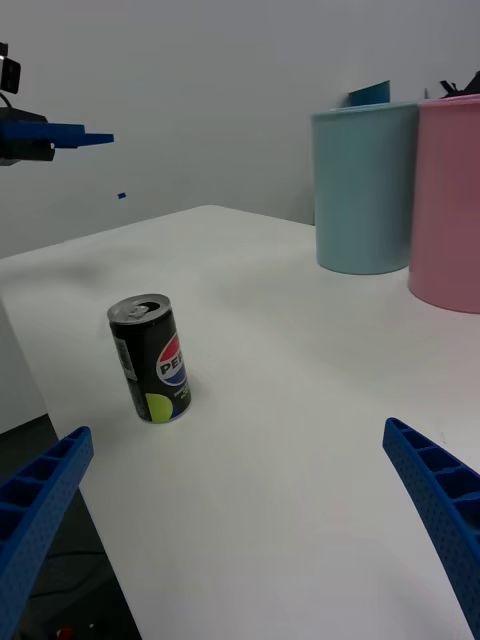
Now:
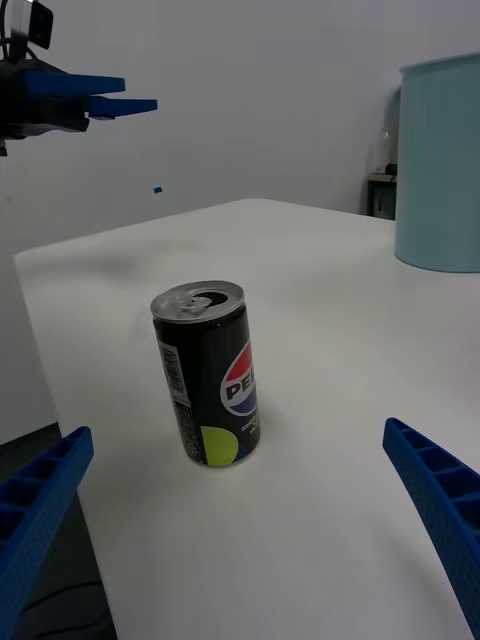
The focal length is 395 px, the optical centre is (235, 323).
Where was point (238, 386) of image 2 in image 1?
[169, 365]
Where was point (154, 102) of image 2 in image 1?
[111, 136]
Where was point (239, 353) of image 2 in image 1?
[168, 342]
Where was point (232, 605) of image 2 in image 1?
[163, 498]
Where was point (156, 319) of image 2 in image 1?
[111, 322]
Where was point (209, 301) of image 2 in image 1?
[147, 308]
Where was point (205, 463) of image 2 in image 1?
[150, 420]
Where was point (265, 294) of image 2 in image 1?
[208, 296]
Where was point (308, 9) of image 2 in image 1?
[259, 24]
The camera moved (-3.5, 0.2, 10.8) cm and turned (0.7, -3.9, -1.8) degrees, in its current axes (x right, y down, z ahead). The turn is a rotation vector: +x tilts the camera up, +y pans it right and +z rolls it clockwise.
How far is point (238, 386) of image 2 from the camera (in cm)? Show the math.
Match in image 1: (169, 365)
Lens distortion: small
Corrected for the turn = (169, 365) rotated by (-0.7, 3.9, 1.8) degrees = (195, 368)
Shift in x = 195 - 238 = -43 px
Pixels from centre = 195 - 235 = -40 px
Depth = (focal length · move right - pixels from centre · move ahead) / shift = (395 · (-3.5) - (-40) · 10.8) / (-43) = (-1382.5 - (-432)) / (-43) = -950.5 / (-43) = 22.1 cm
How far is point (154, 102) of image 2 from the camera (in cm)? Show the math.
Match in image 1: (111, 136)
Lens distortion: small
Corrected for the turn = (111, 136) rotated by (-0.7, 3.9, 1.8) degrees = (146, 142)
Shift in y = 142 - 102 = 40 px
Pixels from centre = 142 - 323 = -181 px
Depth = (focal length · move down - pixels from centre · move ahead) / shift = (395 · 0.2 - (-181) · 10.8) / 40 = (79 - (-1954.8)) / 40 = 2033.8 / 40 = 50.8 cm
